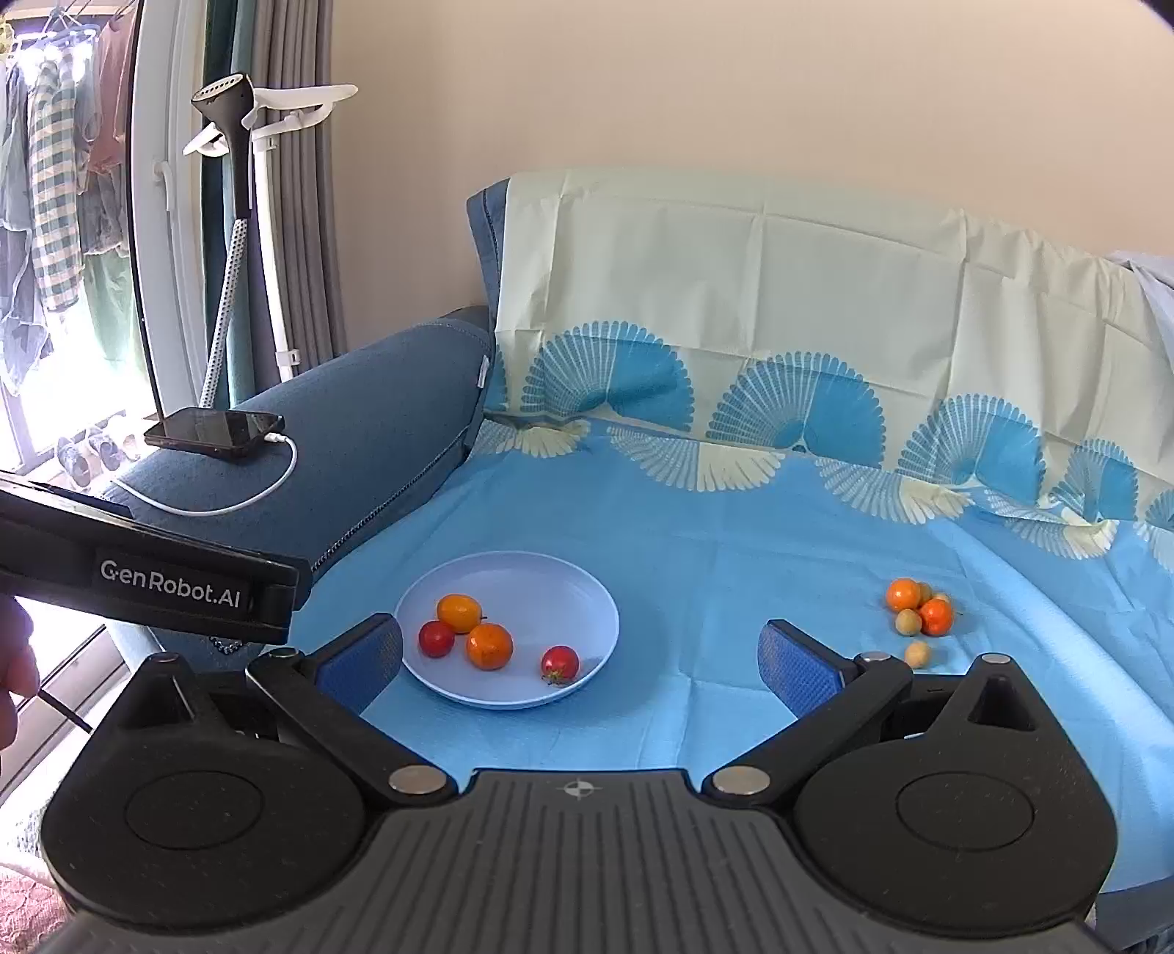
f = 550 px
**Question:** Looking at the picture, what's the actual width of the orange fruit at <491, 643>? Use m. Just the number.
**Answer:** 0.038

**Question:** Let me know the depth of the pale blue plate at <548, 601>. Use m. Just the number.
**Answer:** 0.511

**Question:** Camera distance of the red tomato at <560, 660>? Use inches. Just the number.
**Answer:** 16.6

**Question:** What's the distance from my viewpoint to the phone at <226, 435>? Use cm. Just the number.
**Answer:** 43.4

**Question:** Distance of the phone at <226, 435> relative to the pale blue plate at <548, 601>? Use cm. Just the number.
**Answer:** 34.6

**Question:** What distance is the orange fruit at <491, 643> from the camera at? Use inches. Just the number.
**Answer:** 16.9

